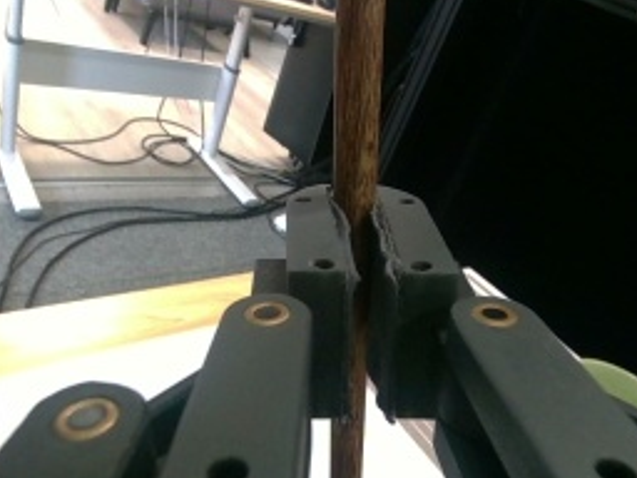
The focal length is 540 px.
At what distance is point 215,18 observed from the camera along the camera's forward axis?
3447 mm

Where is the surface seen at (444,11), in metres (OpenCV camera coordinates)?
(0.357, -0.649, 1.533)

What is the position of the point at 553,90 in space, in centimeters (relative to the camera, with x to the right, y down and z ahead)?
(62.5, -39.4, 143.4)

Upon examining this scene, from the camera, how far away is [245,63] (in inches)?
143.32

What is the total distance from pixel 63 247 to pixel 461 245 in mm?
1185

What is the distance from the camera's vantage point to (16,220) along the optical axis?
1.517m

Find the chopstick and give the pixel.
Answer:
(354, 227)

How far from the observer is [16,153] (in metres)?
1.716

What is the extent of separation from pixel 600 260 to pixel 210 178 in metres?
1.395

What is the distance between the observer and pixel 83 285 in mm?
1396

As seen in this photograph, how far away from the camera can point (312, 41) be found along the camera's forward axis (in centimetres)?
201.0

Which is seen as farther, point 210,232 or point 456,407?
point 210,232

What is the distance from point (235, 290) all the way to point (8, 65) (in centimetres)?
143.8

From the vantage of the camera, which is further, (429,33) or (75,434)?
(429,33)

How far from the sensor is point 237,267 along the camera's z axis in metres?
1.684

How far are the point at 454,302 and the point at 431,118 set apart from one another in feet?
5.577

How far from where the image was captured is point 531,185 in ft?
4.942

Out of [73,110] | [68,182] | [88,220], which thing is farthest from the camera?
[73,110]
